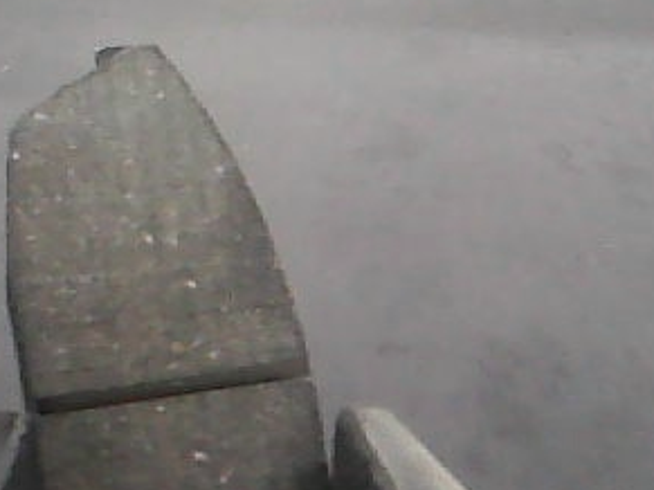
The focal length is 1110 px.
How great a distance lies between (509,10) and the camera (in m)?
0.920

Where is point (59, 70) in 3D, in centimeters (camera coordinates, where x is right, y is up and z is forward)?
(-19.7, 13.0, 80.4)

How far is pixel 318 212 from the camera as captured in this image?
0.642m

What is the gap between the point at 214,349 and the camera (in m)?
0.118

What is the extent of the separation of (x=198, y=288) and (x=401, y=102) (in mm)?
659

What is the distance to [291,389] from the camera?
0.120 meters

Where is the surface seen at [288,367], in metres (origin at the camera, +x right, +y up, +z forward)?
(-0.004, -0.013, 0.120)

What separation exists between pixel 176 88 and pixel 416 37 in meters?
0.750

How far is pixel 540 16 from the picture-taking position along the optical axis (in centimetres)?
91.0

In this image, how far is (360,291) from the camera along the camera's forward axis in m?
0.574

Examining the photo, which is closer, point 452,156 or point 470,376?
point 470,376

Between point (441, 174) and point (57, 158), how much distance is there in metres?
0.564

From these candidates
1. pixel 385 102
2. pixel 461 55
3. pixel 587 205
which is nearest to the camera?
pixel 587 205

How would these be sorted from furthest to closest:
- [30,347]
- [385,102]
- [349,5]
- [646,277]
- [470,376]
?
[349,5] > [385,102] > [646,277] > [470,376] > [30,347]

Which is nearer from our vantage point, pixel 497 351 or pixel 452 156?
pixel 497 351

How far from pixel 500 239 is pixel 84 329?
0.516 m

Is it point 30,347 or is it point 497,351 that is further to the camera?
point 497,351

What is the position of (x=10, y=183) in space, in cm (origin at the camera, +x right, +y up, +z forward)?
(-3.7, 0.7, 12.8)

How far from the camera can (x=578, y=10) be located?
0.919 m

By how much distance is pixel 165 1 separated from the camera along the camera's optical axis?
0.938 meters

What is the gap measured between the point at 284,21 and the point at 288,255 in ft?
1.150

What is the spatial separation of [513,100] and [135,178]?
669 mm

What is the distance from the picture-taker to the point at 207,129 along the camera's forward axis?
137 millimetres
